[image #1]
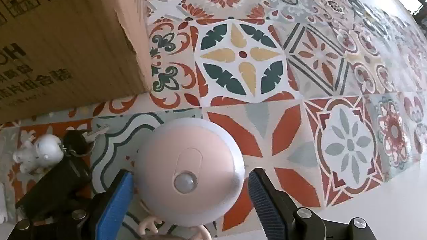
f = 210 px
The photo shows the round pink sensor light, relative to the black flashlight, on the right.
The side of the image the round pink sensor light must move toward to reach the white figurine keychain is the left.
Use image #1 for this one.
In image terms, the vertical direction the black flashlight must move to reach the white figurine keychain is up.
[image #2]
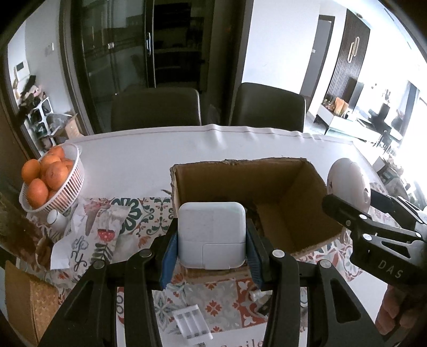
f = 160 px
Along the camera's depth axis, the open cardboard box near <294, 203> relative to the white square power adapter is farther.
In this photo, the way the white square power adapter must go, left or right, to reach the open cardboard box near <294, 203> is right.
